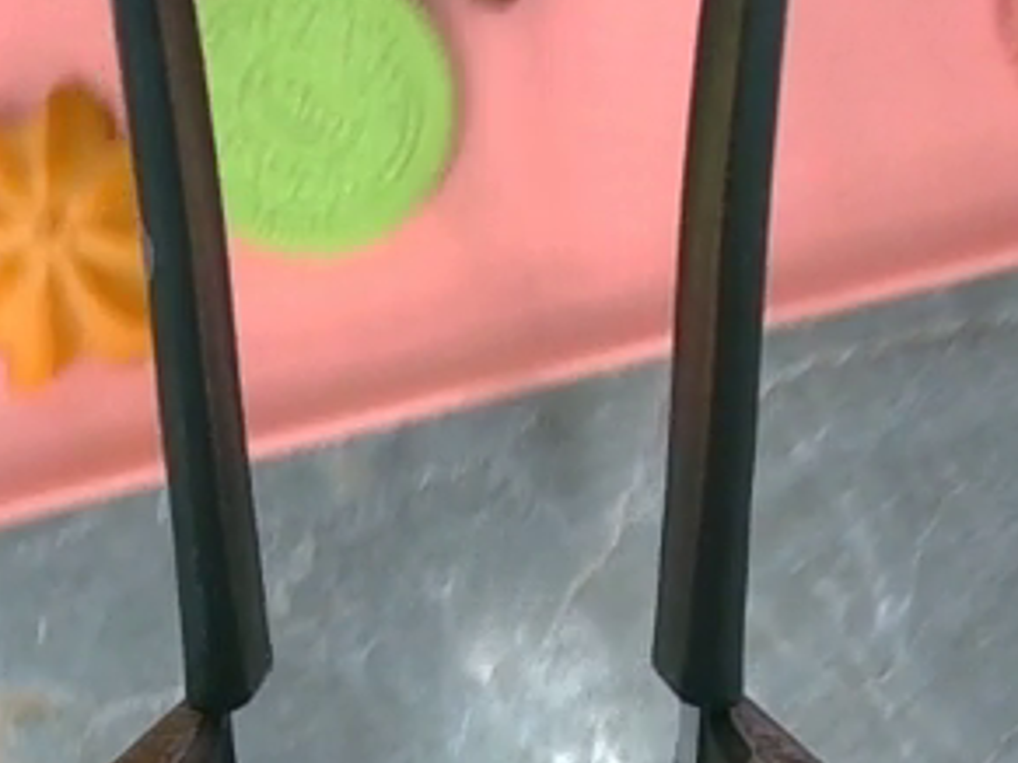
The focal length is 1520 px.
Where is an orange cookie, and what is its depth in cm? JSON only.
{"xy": [26, 222], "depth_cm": 22.1}
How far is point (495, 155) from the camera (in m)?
0.234
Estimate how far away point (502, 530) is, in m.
0.250
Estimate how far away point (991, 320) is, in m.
0.249
